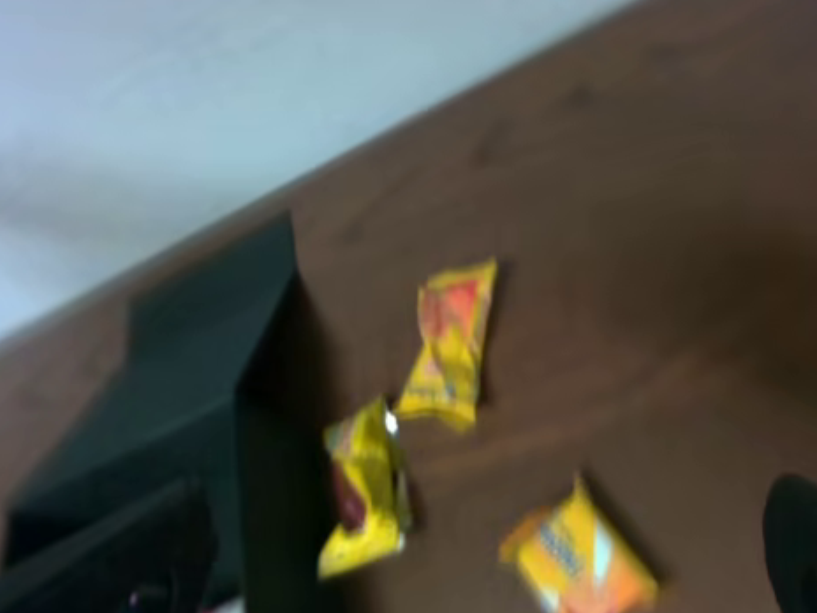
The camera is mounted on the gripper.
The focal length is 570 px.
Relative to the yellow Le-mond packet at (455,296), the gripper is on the right.
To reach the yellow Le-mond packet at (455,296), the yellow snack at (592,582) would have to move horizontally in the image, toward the left.
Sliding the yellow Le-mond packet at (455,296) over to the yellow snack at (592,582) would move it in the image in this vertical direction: down.
